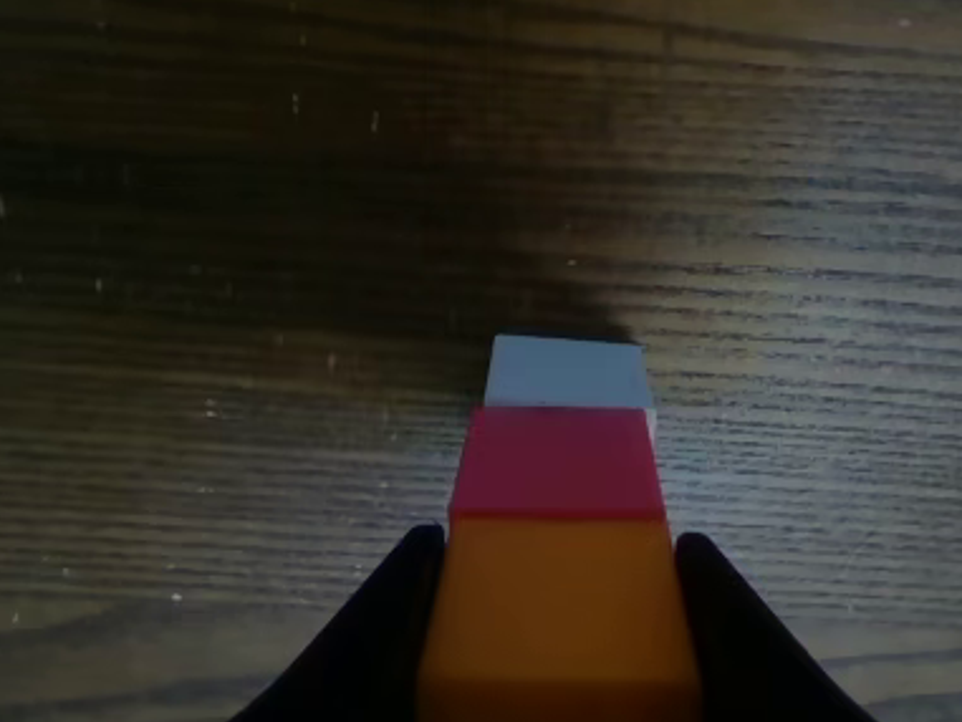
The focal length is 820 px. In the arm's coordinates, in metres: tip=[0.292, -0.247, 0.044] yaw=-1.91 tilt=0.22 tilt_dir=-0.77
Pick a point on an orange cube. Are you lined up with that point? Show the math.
Orange cube: at (554, 617)
Going straight down, the gripper lands at: (541, 396)
Offset right in the image ≈ 0.000 m
Offset up in the image ≈ 0.007 m, ignoring height (the point only appears below the landing spot because of the viewpoint)
Image right, in the arm's axes = (cos(yaw), sin(yaw)) = (cos(-1.91), sin(-1.91)) = (-0.333, -0.943)
Image up, in the arm's axes = (-sin(yaw), cos(yaw)) = (0.943, -0.333)
Move = offset right × image right + offset up × image up = 0.000 × (-0.333, -0.943) + 0.007 × (0.943, -0.333) = (0.007, -0.002) m
New position = tip + move = (0.292, -0.247) + (0.007, -0.002) = (0.299, -0.249) m
Distance to move = √(0.007² + (-0.002)²) = 0.007 m
Lined up (within 0.02 m)? 0.007 < 0.02, so yes
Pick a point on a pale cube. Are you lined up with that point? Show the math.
Pale cube: at (566, 374)
Going straight down, the gripper lands at: (541, 396)
Offset right in the image ≈ 0.004 m
Offset up in the image ≈ 0.009 m
Image right, in the arm's axes = (cos(yaw), sin(yaw)) = (cos(-1.91), sin(-1.91)) = (-0.333, -0.943)
Image up, in the arm's axes = (-sin(yaw), cos(yaw)) = (0.943, -0.333)
Move = offset right × image right + offset up × image up = 0.004 × (-0.333, -0.943) + 0.009 × (0.943, -0.333) = (0.007, -0.007) m
New position = tip + move = (0.292, -0.247) + (0.007, -0.007) = (0.299, -0.254) m
Distance to move = √(0.007² + (-0.007)²) = 0.010 m
Lined up (within 0.02 m)? 0.010 < 0.02, so yes
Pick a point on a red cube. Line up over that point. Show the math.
Red cube: at (559, 463)
Going straight down, the gripper lands at: (541, 396)
Offset right in the image ≈ 0.001 m
Offset up in the image ≈ 0.008 m, ignoring height (the point only appears below the landing spot because of the viewpoint)
Image right, in the arm's axes = (cos(yaw), sin(yaw)) = (cos(-1.91), sin(-1.91)) = (-0.333, -0.943)
Image up, in the arm's axes = (-sin(yaw), cos(yaw)) = (0.943, -0.333)
Move = offset right × image right + offset up × image up = 0.001 × (-0.333, -0.943) + 0.008 × (0.943, -0.333) = (0.007, -0.004) m
New position = tip + move = (0.292, -0.247) + (0.007, -0.004) = (0.299, -0.251) m
Distance to move = √(0.007² + (-0.004)²) = 0.008 m
Lined up already (within 0.02 m)? 0.008 < 0.02, so yes
